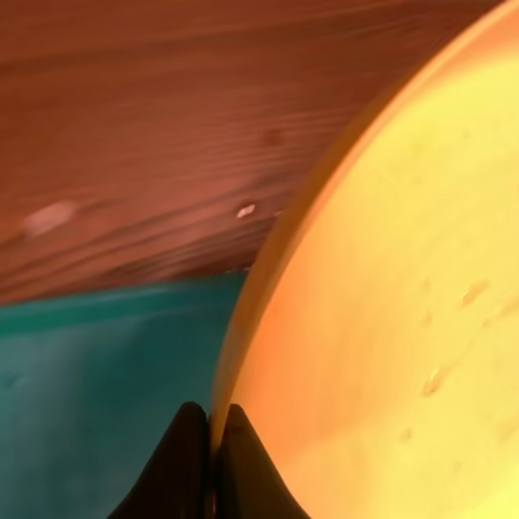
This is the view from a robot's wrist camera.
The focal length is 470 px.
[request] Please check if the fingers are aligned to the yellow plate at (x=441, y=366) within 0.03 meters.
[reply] no
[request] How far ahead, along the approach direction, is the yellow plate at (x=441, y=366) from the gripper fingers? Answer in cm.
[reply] 2.4
